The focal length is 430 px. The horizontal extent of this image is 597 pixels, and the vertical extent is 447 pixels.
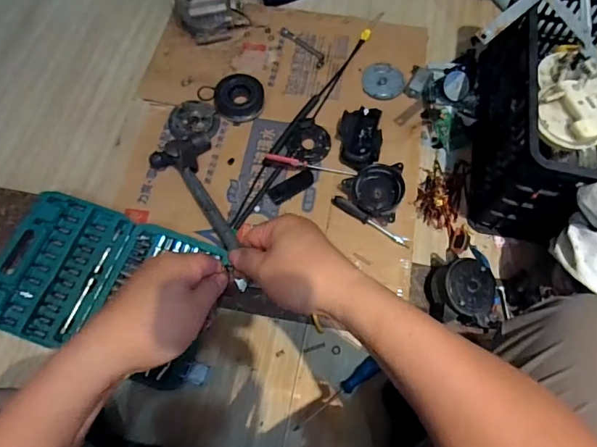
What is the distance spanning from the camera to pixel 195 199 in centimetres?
86.7

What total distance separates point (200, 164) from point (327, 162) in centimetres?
26.4

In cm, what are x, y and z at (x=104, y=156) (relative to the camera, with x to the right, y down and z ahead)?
(-40.2, -14.1, 93.1)

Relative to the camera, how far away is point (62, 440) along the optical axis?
29.3 centimetres

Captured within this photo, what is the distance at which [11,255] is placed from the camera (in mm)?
850

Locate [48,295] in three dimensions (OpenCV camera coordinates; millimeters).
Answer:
(-441, 126, 814)

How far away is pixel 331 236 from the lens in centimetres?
84.0

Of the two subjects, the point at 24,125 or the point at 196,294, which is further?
the point at 24,125

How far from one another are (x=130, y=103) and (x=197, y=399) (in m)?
0.651

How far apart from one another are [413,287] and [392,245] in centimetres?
9.2

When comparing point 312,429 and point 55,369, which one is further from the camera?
point 312,429

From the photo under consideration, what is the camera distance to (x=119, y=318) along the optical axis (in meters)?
0.307

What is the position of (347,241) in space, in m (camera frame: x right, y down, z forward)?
(0.097, 0.035, 0.835)

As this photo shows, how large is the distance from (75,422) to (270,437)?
0.495 m

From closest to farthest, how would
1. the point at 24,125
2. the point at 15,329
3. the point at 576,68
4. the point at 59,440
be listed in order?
the point at 59,440 < the point at 576,68 < the point at 15,329 < the point at 24,125

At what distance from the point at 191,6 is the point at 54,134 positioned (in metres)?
0.409

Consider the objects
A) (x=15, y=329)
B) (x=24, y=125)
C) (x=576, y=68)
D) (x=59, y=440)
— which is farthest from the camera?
(x=24, y=125)

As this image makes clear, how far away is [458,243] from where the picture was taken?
816mm

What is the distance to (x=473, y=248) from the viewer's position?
82.4cm

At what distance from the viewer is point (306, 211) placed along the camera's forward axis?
854 mm

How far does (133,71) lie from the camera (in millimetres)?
1039

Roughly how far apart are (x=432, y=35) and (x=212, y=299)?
96.3 centimetres

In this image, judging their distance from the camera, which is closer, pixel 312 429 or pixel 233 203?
pixel 312 429
